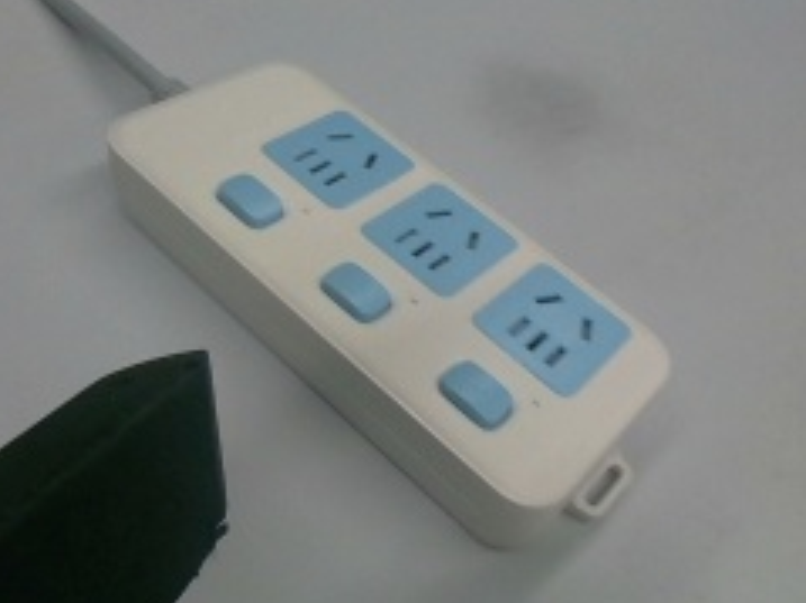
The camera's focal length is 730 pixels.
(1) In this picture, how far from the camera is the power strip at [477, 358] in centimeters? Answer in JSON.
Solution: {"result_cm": 19}
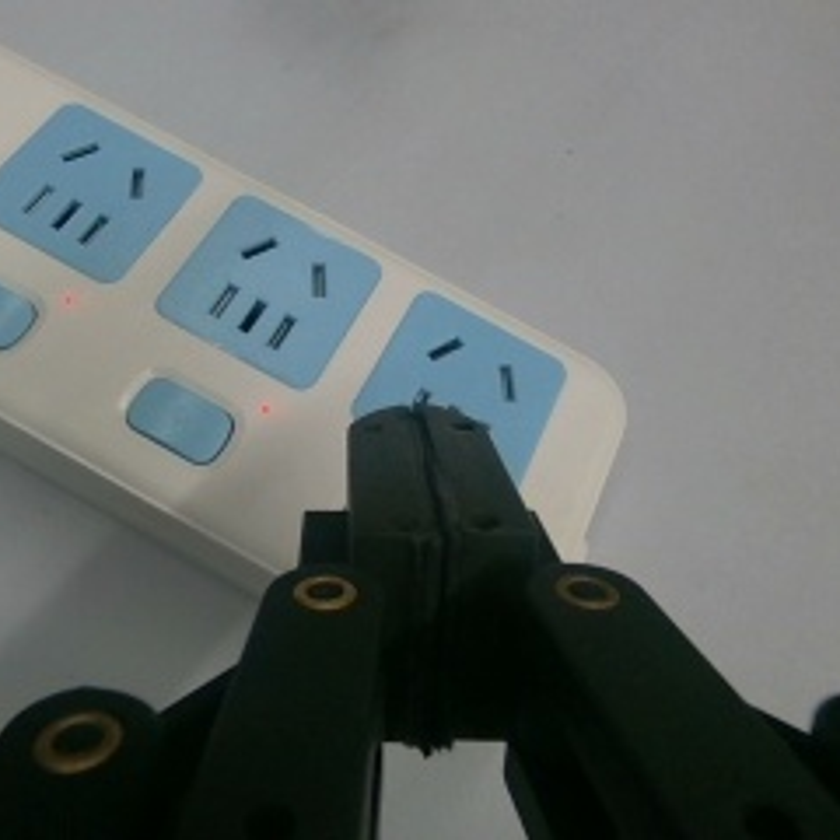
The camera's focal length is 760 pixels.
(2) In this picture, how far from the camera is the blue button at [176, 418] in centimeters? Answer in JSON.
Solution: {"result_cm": 14}
